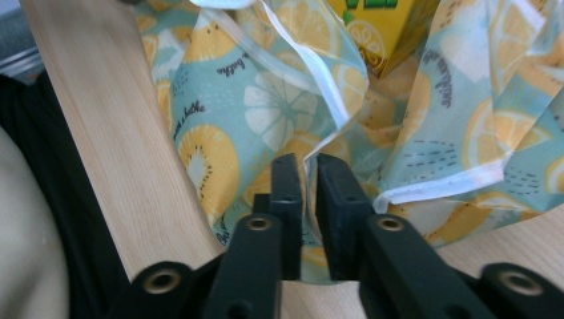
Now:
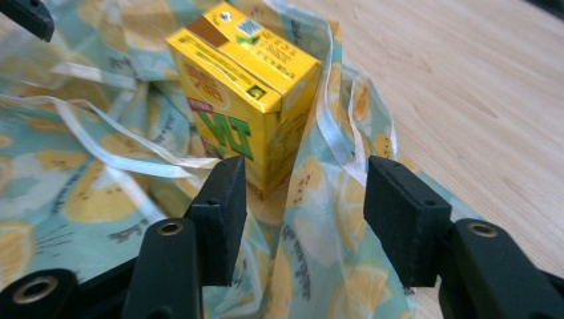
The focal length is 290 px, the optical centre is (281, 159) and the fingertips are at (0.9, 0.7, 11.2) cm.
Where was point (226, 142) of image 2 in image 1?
[359, 2]
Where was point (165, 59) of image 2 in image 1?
out of view
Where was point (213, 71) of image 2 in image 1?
out of view
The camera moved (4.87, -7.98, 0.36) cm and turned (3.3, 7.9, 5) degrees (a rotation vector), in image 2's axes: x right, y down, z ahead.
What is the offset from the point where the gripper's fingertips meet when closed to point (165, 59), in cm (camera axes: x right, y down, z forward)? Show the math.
In image 1: out of view, so can't triangulate
Estimated depth ~ 22.7 cm
Right of the camera = (x - centre x) * depth / focal length = (165 - 281) * 22.7 / 290 = -9.1 cm
Down from the camera = (y - centre y) * depth / focal length = (59 - 159) * 22.7 / 290 = -7.8 cm
Offset = (right, down, depth) - fingertips = (-9.1, -7.8, 22.7) - (0.9, 0.7, 11.2) = (-10.0, -8.5, 11.5) cm
Would the fingertips close on that exact spot? no
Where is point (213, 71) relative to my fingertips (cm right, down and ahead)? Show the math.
In image 1: out of view, so can't triangulate
Estimated depth ~ 12.6 cm
Right of the camera = (x - centre x) * depth / focal length = (213 - 281) * 12.6 / 290 = -3.0 cm
Down from the camera = (y - centre y) * depth / focal length = (71 - 159) * 12.6 / 290 = -3.8 cm
Offset = (right, down, depth) - fingertips = (-3.0, -3.8, 12.6) - (0.9, 0.7, 11.2) = (-3.9, -4.5, 1.4) cm
Would the fingertips close on that exact spot? no
